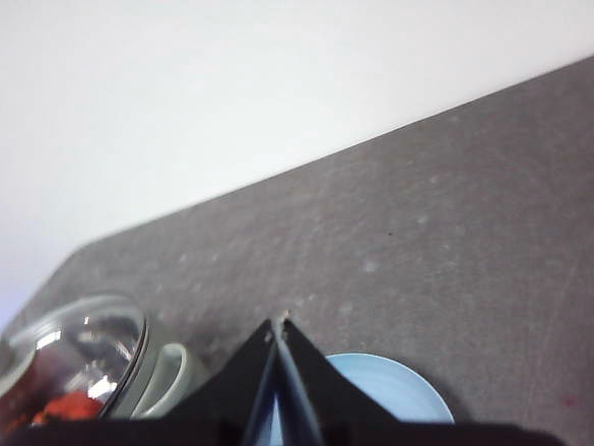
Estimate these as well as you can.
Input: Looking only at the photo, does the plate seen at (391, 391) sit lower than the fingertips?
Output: yes
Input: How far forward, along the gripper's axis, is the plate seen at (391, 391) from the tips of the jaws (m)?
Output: approximately 0.187 m
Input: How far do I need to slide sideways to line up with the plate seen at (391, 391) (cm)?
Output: right by 9.3 cm
